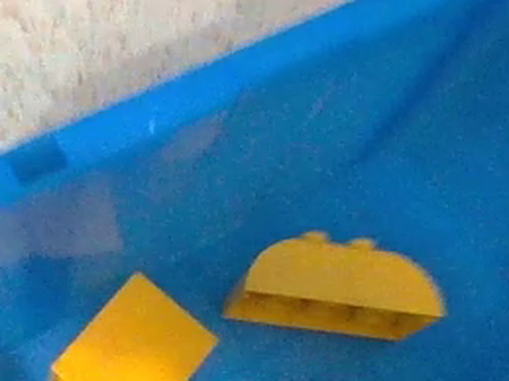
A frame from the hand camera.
- the curved yellow lego @ (313, 281) actual length: 6.2cm
- depth at the curved yellow lego @ (313, 281): 23.7cm
- the curved yellow lego @ (313, 281) / the yellow-orange lego @ (134, 356) distance: 6.1cm
